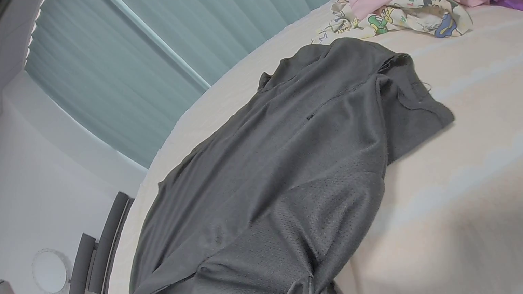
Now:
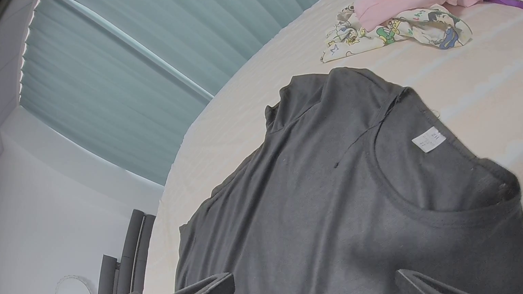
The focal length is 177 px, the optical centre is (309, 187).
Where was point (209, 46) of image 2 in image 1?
[214, 36]
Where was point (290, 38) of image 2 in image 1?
[291, 33]
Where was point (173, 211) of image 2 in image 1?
[148, 195]
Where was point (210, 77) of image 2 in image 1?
[211, 67]
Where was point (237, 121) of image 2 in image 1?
[221, 107]
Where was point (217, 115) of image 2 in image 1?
[207, 103]
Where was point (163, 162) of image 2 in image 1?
[155, 147]
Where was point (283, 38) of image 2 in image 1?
[285, 33]
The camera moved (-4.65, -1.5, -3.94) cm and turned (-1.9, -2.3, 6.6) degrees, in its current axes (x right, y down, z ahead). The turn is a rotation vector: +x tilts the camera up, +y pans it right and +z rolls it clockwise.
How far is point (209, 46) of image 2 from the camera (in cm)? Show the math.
Match in image 1: (214, 36)
Lens distortion: too large to triangulate
Estimated depth: about 104.6 cm
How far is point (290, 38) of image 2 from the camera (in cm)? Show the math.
Match in image 1: (291, 33)
Lens distortion: too large to triangulate
Estimated depth: about 61.9 cm
